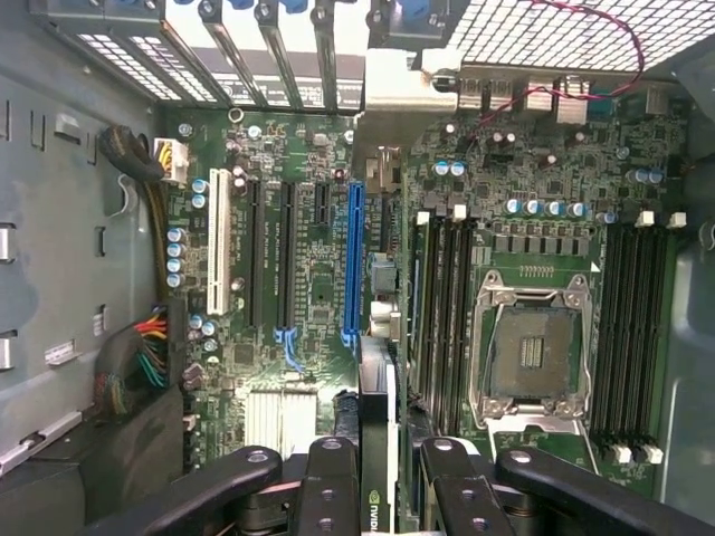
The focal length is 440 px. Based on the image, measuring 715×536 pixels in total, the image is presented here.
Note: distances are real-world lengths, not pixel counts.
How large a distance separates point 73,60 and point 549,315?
285mm

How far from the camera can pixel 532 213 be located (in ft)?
0.896

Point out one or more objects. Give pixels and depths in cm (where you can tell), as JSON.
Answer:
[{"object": "gpu", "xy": [374, 391]}, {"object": "CPU socket", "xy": [531, 352], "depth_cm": 28.0}, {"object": "motherboard", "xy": [314, 290], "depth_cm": 27.5}]

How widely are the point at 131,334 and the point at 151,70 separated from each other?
129 millimetres

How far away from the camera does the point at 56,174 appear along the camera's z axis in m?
0.178

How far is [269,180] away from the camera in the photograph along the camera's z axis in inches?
10.58

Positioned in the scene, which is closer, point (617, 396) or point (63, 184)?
point (63, 184)

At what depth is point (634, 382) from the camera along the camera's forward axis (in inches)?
11.08

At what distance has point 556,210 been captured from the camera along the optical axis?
0.267 meters

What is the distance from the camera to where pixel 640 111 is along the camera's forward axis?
25.3cm

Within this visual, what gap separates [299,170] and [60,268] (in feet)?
0.454

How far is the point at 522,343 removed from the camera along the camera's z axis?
0.279 meters

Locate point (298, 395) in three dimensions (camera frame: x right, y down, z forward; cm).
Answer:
(-3.6, 7.7, 27.6)

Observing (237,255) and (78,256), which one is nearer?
(78,256)

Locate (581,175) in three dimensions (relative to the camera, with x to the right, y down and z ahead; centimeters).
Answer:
(14.1, -6.1, 27.4)

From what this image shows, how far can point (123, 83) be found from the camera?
0.221 meters

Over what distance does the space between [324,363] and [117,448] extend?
125mm

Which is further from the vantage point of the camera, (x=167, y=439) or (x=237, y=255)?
(x=237, y=255)
